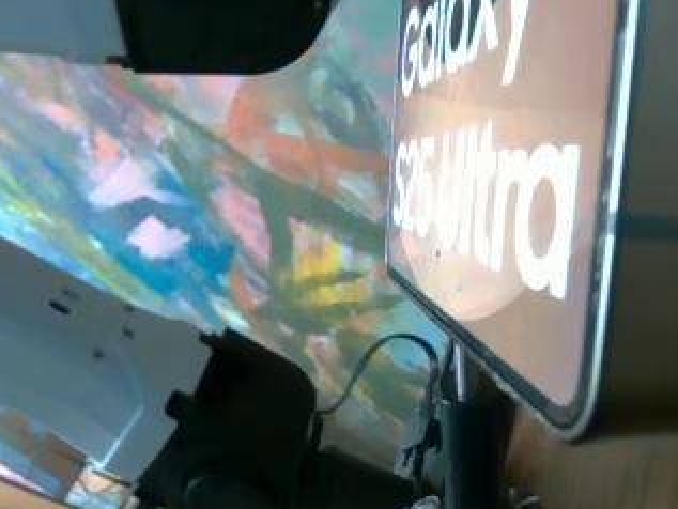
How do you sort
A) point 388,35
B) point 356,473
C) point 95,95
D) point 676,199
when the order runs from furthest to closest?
point 95,95, point 388,35, point 356,473, point 676,199

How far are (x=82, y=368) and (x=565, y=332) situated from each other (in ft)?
0.983

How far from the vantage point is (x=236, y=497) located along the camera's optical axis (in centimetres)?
32.5

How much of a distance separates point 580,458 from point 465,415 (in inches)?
10.75

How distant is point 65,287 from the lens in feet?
1.103

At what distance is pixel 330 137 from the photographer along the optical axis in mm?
1045

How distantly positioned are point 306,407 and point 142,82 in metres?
0.849

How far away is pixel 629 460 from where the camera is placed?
0.933 feet

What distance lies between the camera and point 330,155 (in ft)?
3.513

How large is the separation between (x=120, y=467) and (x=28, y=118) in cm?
107.4

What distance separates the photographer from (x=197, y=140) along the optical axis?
1149 mm

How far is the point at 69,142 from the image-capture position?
4.148ft

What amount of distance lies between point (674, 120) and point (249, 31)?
0.191m

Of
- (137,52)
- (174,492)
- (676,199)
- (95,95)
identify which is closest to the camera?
(676,199)

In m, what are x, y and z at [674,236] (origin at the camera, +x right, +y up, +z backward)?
(0.019, 0.001, -0.037)

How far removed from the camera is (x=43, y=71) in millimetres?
1161

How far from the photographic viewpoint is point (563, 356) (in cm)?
4.4

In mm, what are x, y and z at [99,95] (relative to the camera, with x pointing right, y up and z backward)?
(-358, 243, -1156)

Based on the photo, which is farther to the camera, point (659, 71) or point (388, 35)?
point (388, 35)

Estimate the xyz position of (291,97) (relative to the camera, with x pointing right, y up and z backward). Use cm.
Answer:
(-6.0, 21.9, -101.1)

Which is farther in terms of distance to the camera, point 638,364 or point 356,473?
point 356,473

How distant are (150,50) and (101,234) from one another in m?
1.265

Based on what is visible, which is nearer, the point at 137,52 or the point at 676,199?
the point at 676,199
